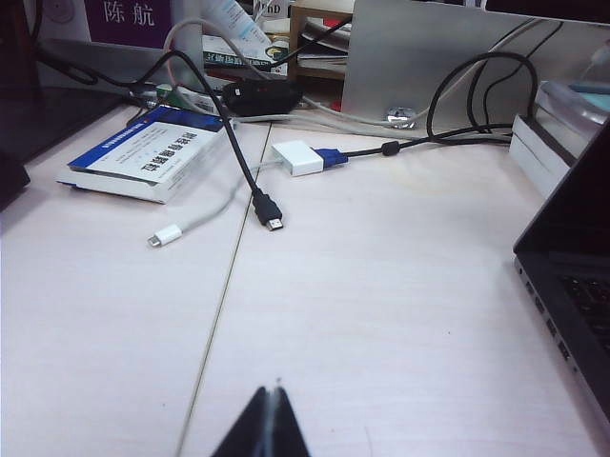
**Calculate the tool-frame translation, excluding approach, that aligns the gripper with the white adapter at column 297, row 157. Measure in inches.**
The gripper should go 0.5 inches left and 3.3 inches down.

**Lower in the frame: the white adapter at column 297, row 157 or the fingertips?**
The fingertips are lower in the frame.

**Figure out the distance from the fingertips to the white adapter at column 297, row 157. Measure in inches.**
16.0 inches from the fingertips.

